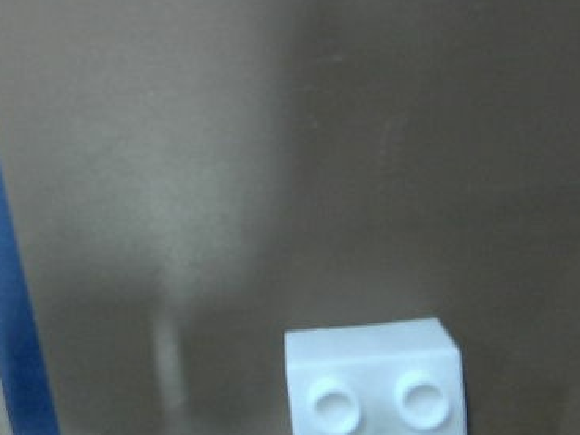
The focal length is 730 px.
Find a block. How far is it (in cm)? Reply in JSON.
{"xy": [377, 397], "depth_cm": 13.9}
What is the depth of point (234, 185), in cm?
15.0
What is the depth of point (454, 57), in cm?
14.6
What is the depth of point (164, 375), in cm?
15.6
